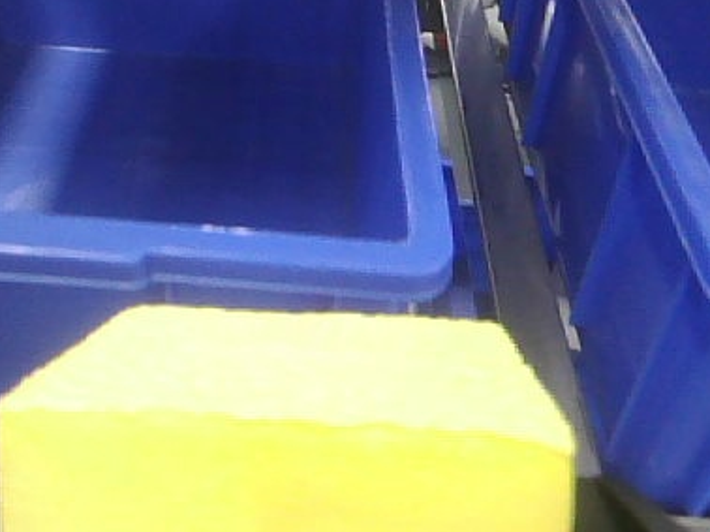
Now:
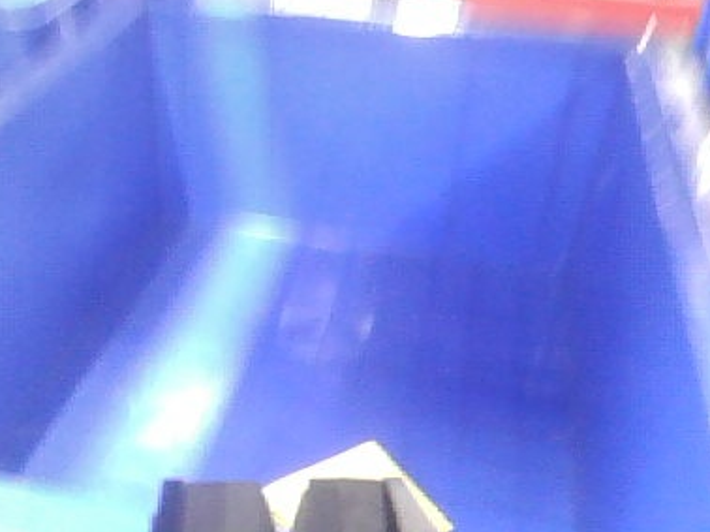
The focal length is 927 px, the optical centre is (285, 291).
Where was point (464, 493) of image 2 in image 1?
hidden
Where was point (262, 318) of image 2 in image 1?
[81, 122]
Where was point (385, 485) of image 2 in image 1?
moved
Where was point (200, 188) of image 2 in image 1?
[11, 11]
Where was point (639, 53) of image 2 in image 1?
out of view
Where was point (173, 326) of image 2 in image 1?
[1, 134]
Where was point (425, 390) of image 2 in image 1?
[224, 168]
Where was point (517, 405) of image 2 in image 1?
[300, 172]
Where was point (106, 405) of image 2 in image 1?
out of view
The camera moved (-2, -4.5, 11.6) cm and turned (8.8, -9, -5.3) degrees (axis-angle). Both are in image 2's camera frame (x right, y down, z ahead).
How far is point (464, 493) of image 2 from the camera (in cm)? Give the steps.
Match in image 1: hidden, so can't triangulate
Estimated depth ≈ 50.1 cm
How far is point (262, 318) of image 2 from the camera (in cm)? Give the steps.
Match in image 1: (81, 122)
Lens distortion: small
Corrected for the turn = (81, 122) rotated by (-8.8, 9, 5.3) degrees = (241, 257)
Disparity in y = 257 − 318 = -61 px
Pixels from centre = 257 − 291 = -34 px
Depth = (focal length × move down − pixels from centre × move ahead) / disparity = (927 × (-4.5) − (-34) × 11.6) / (-61) = (-4171.5 − (-394.4)) / (-61) = -3777.1 / (-61) = 61.9 cm
